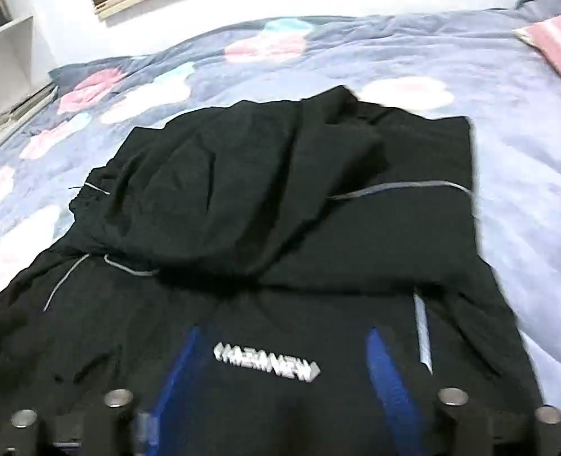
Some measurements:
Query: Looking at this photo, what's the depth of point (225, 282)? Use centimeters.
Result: 29.0
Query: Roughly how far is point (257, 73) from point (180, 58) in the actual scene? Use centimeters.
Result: 34.5
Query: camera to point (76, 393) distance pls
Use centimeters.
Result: 23.2
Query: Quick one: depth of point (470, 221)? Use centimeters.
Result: 25.0
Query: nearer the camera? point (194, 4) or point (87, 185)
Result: point (87, 185)
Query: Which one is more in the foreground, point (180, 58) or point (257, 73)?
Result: point (257, 73)
